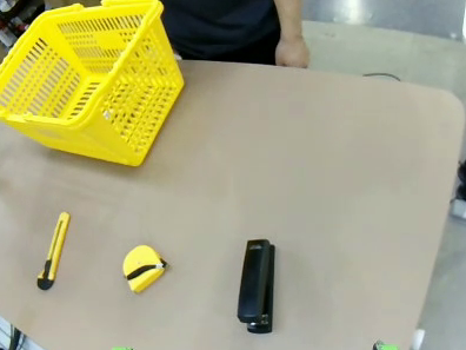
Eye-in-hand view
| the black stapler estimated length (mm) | 120 |
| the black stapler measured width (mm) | 41 |
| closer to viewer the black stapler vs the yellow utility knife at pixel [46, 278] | black stapler |
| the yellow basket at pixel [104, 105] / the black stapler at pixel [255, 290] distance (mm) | 353 |
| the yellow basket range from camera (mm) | 601 |
